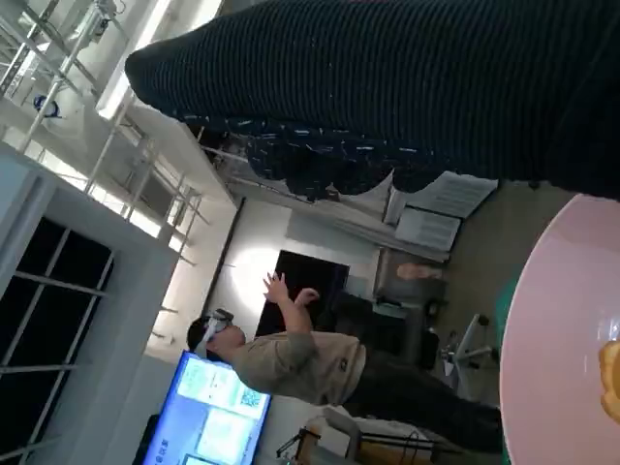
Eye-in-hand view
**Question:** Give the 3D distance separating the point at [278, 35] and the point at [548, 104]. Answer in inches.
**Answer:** 2.0 in

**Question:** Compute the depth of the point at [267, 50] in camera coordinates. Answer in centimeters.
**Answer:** 7.9 cm

